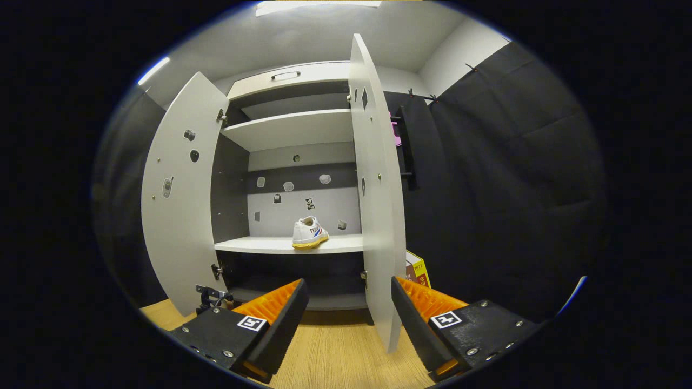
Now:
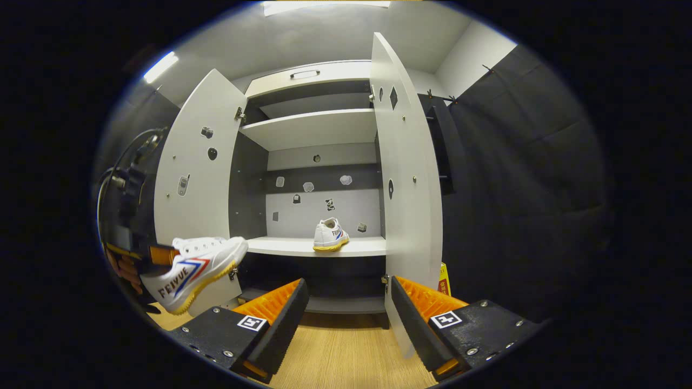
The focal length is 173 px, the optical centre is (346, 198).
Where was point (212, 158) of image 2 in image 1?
[194, 160]
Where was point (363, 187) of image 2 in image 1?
[341, 186]
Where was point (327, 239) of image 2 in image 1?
[305, 236]
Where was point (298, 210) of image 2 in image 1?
[279, 209]
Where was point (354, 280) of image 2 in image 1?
[336, 277]
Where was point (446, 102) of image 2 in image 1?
[427, 101]
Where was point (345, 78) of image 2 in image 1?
[324, 79]
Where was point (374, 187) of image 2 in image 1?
[352, 186]
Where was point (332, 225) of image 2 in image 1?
[310, 223]
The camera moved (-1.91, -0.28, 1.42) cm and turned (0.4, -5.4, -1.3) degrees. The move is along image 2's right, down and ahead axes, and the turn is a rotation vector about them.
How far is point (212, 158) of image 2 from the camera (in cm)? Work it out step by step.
In image 1: (194, 160)
Lens distortion: too large to triangulate
Estimated depth ≈ 37.2 cm
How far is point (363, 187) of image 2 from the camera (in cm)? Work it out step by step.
In image 1: (341, 186)
Lens distortion: small
With the camera's turn undone = (341, 186) rotated by (-0.4, 5.4, 1.3) degrees = (358, 187)
Disparity in x = 358 - 363 = -5 px, too small to triangulate
Estimated depth ≈ 71.6 cm
